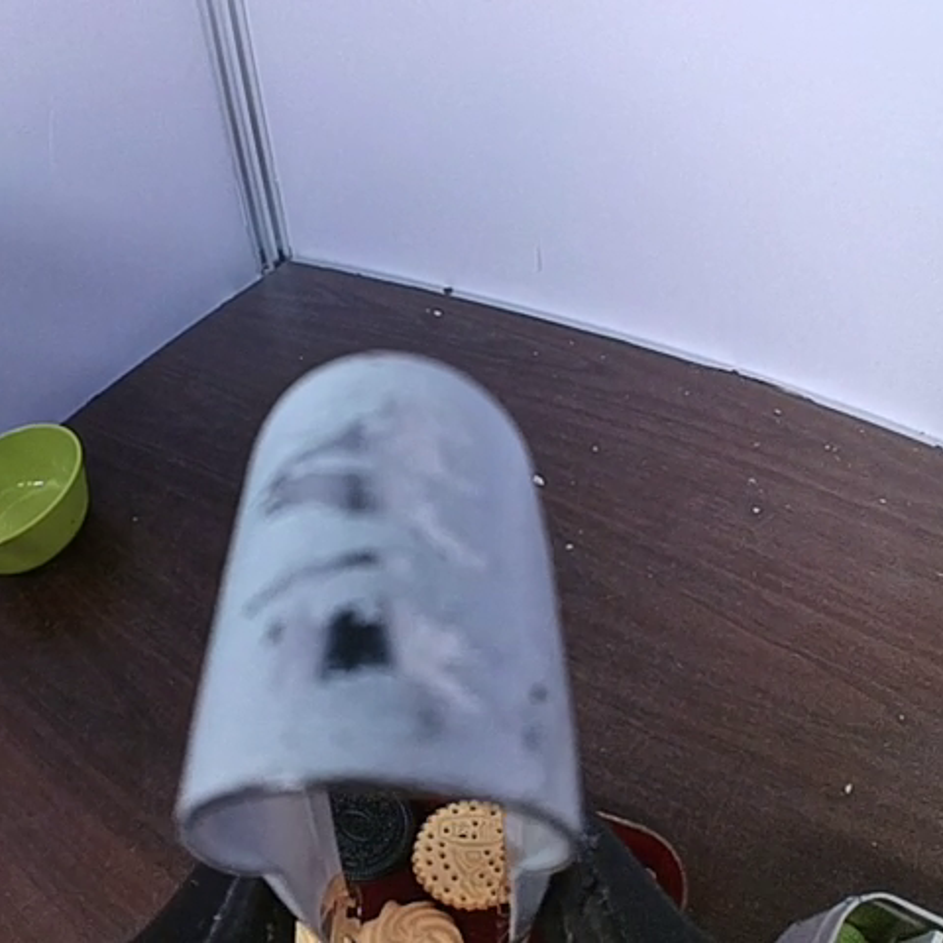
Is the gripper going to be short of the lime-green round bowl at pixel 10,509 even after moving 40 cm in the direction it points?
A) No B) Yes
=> A)
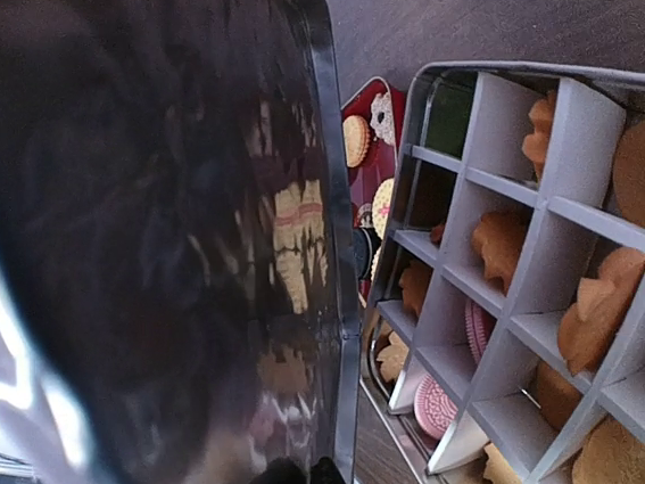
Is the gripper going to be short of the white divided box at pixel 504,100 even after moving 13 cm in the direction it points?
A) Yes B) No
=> B)
